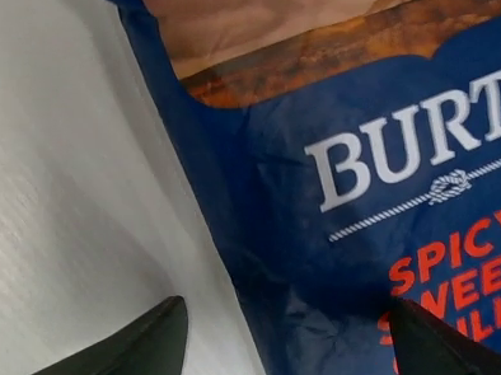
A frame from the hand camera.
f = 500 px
From the wrist camera view, is the bag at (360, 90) on the gripper's left side? -> No
how much further forward from the gripper tips to the bag
In inches, please. No need to be exact. Reply in plain English. -> It's 1 inch.
